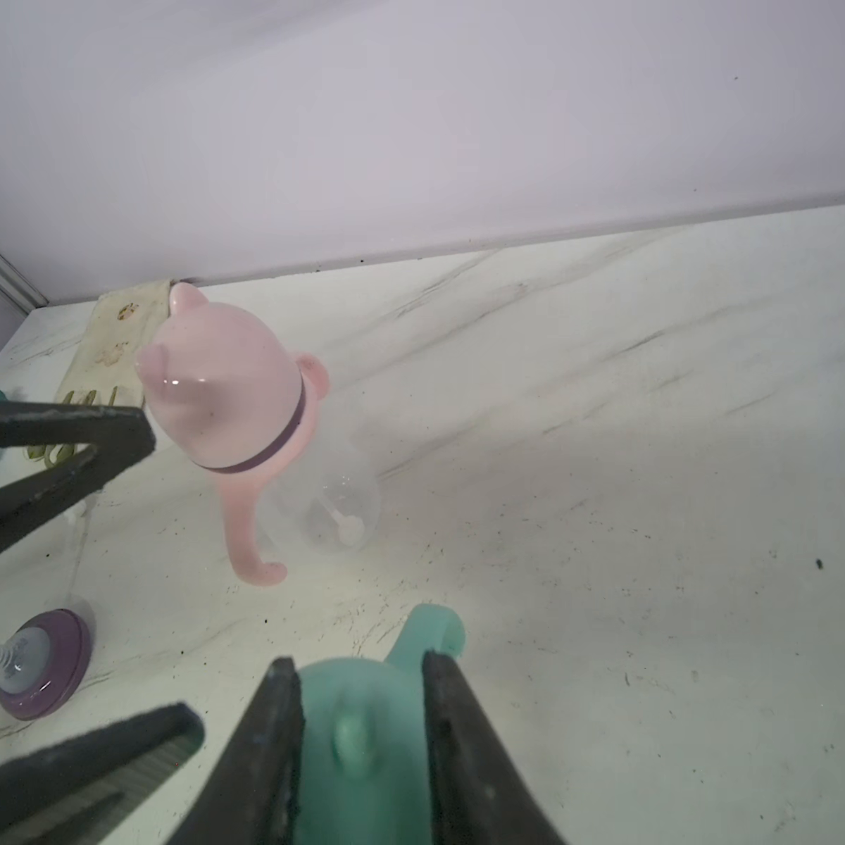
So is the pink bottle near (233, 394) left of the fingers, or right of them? left
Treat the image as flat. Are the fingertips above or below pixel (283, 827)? above
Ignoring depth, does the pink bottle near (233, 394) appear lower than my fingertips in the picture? no
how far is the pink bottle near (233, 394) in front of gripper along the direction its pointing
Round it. 12 cm
